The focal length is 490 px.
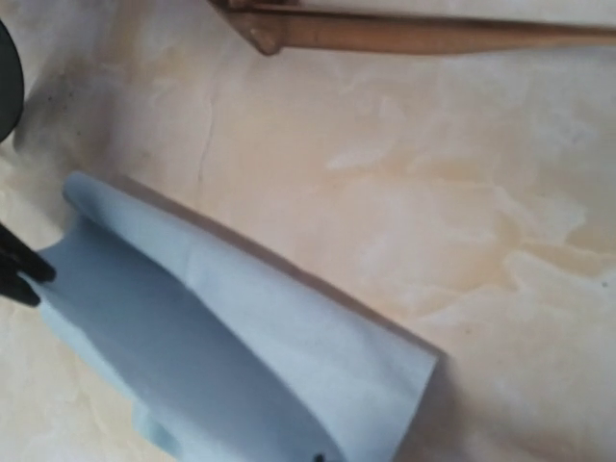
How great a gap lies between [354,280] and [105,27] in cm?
15.2

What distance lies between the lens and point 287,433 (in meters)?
0.121

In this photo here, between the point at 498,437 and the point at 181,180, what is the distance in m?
0.121

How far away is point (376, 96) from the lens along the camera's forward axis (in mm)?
139

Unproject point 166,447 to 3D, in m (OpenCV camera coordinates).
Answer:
(-0.041, 0.065, 0.137)

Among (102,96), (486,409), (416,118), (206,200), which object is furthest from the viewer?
(102,96)

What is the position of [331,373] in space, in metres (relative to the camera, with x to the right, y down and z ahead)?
(0.007, 0.036, 0.122)

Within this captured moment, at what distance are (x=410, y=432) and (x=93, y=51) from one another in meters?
0.187

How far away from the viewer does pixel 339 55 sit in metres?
0.146

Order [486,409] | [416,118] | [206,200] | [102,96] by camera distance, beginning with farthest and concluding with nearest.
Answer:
1. [102,96]
2. [206,200]
3. [416,118]
4. [486,409]

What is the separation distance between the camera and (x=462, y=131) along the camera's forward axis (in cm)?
12.7

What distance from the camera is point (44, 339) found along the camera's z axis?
6.72 inches

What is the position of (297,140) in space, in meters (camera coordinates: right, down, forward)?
(-0.002, -0.027, 0.145)

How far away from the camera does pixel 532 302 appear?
4.44 inches

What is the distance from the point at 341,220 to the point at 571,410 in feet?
0.252

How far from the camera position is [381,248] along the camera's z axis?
0.130 meters

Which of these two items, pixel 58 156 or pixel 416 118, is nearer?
pixel 416 118

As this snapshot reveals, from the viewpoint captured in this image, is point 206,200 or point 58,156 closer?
point 206,200

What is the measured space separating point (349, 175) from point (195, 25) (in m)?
0.087

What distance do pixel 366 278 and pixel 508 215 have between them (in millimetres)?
40

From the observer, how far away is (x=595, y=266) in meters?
0.109

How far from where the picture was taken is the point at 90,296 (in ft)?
0.485
